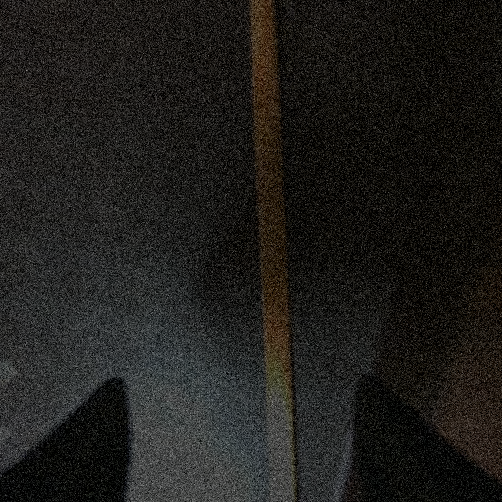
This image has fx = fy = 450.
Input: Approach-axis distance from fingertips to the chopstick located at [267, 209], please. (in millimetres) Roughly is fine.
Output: Still 48 mm.
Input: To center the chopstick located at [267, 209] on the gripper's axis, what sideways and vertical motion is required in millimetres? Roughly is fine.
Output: Move 6 mm right and 28 mm up.
